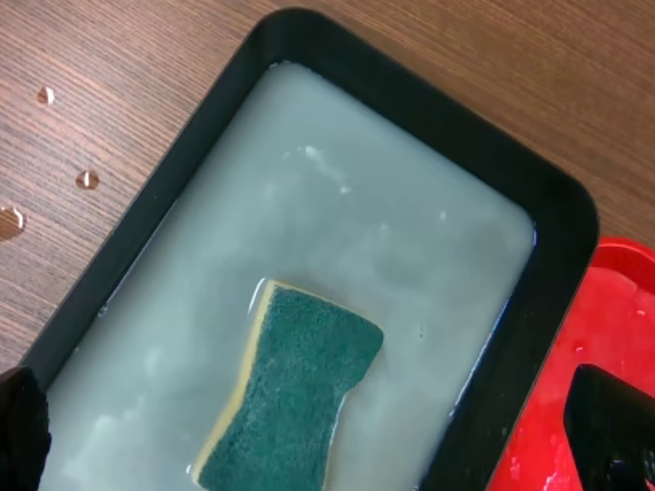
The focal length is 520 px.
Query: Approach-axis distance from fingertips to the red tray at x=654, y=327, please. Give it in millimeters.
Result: 155 mm or so.
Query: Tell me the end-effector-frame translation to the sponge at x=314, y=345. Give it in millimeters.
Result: In the end effector's own frame, reaching the sponge at x=314, y=345 takes a move of 4 mm to the right, 79 mm down and 106 mm forward.
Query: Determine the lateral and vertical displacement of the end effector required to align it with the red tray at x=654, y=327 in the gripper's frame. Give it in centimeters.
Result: Shift 18.9 cm to the right and 10.9 cm down.
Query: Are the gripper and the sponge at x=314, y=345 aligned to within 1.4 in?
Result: nope
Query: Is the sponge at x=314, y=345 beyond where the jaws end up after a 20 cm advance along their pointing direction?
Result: nope
